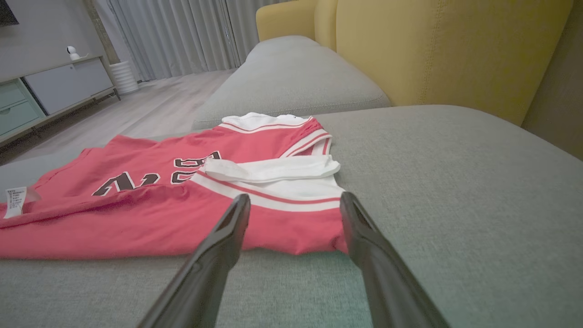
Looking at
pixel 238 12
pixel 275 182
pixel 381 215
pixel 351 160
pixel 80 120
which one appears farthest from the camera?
pixel 238 12

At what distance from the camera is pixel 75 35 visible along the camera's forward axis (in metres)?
2.332

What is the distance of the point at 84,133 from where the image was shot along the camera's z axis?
1.729 m

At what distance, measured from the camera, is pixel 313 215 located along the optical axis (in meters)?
0.180

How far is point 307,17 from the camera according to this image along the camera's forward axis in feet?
7.604

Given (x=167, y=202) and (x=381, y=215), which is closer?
(x=381, y=215)

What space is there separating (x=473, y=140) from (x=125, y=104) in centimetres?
298.3

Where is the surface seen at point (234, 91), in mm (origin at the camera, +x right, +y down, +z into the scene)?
(-171, -272, 671)

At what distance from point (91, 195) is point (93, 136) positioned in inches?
75.62

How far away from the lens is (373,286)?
7.1cm

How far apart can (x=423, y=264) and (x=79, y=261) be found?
0.277 m

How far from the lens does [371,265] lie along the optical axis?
74 millimetres

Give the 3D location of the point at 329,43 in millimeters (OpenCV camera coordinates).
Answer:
(255, -940, 1506)

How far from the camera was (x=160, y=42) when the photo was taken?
10.388 ft

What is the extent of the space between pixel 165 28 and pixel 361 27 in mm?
3413

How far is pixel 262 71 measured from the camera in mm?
846

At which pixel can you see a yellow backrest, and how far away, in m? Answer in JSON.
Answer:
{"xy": [433, 50], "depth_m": 0.467}

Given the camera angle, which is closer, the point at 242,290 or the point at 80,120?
the point at 242,290
